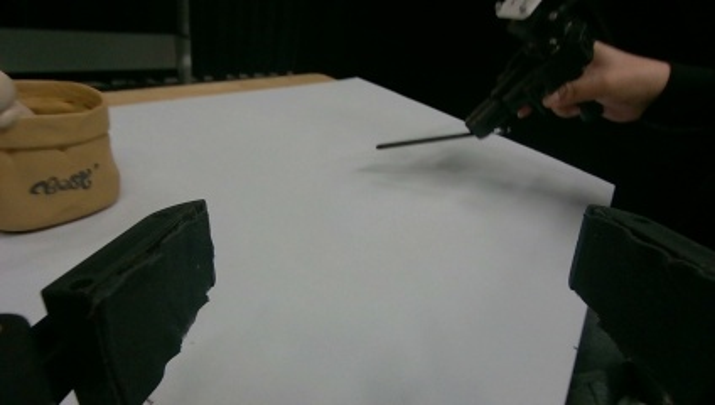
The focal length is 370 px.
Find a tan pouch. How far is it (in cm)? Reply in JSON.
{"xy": [58, 166], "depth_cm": 22.7}
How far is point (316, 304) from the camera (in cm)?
23.7
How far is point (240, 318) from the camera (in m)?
0.217
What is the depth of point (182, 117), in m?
0.432
